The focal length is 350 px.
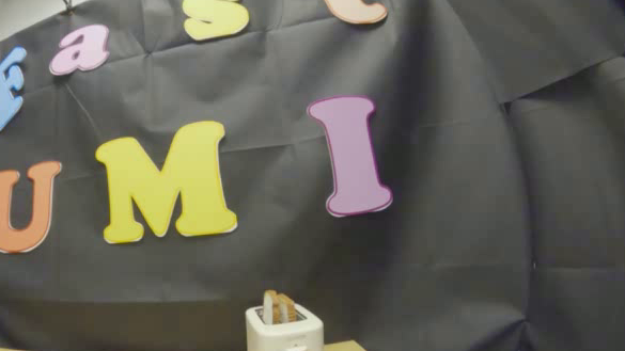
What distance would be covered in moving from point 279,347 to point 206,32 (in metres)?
0.95

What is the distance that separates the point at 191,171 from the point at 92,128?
357 mm

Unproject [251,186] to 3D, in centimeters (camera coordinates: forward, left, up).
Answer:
(81.3, 14.1, -2.7)

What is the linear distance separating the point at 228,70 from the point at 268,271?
1.970ft

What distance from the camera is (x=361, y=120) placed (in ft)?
2.79

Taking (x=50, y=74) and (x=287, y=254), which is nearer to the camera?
(x=287, y=254)

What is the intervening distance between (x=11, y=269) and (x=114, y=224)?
40.5 centimetres

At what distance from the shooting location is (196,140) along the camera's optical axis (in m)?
0.84

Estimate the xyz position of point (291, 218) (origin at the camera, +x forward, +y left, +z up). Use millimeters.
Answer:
(794, 48, -108)

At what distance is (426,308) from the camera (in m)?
0.78

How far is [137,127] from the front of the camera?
2.811ft

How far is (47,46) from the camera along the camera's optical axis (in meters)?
0.98

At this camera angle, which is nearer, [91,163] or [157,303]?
[157,303]

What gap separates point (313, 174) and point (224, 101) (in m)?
0.31

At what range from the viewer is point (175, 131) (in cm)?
85.4

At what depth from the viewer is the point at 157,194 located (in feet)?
2.64

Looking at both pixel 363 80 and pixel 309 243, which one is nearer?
pixel 309 243

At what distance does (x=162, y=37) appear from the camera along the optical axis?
0.95m

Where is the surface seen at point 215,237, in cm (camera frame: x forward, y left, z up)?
(78.3, 22.5, -16.2)

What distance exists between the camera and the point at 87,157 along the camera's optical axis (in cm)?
83.5

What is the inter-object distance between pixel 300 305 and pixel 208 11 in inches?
39.30
